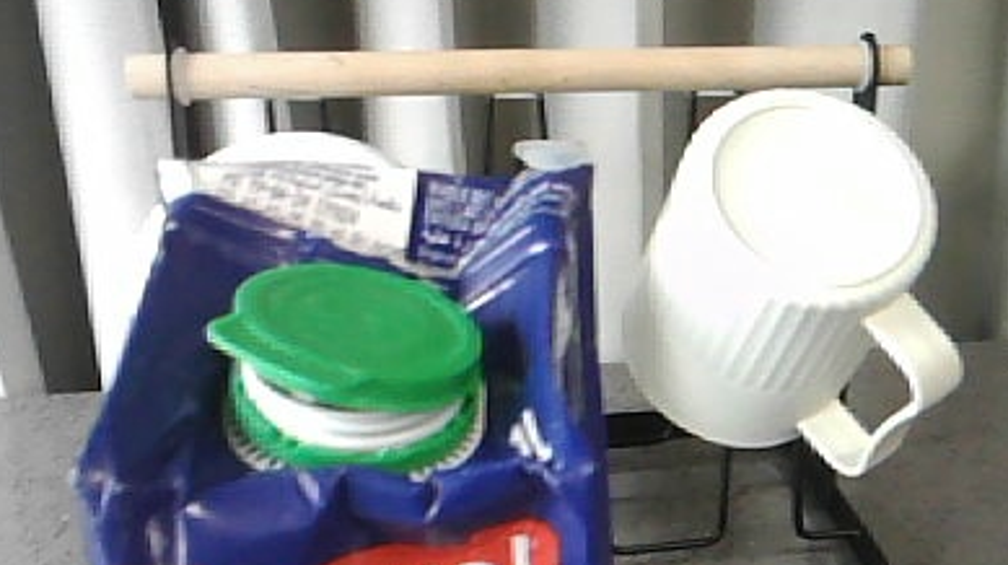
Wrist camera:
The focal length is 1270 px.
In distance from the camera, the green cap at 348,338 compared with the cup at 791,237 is closer.
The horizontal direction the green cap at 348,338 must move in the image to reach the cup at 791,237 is right.
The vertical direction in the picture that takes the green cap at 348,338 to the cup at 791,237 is up.
